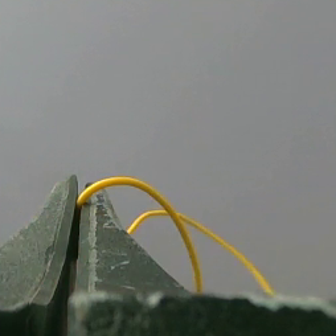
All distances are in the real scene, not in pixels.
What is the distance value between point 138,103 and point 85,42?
104mm

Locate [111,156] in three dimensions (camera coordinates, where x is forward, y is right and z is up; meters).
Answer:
(0.680, -0.075, 0.015)

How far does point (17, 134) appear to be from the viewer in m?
0.671

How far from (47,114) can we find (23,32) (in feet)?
0.366

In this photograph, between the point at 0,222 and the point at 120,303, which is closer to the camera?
the point at 120,303

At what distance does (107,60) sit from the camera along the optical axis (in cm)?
65.8

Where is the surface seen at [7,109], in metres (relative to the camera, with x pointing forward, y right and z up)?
(0.665, -0.213, 0.078)

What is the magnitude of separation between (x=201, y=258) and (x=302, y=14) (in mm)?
339

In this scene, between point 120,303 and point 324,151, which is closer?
point 120,303

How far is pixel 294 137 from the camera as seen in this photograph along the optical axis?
68.1 centimetres

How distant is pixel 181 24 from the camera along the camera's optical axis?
653 mm

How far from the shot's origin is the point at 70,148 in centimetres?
67.7

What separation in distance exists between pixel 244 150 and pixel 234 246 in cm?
12.9

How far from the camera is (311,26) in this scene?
65.6 cm

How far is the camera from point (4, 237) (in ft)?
2.272

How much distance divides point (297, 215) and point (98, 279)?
647 mm

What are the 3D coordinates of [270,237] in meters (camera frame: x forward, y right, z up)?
(0.708, 0.132, -0.090)

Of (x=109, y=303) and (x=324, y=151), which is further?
(x=324, y=151)

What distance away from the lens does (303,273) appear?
719 mm

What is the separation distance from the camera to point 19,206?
2.256ft

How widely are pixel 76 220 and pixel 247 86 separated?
0.580m
